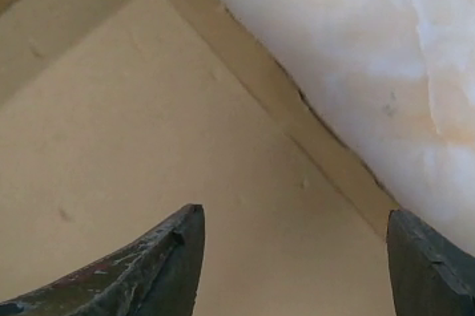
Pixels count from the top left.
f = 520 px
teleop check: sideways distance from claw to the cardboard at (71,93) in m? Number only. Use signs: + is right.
-0.090
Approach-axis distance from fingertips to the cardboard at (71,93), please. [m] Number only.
0.074
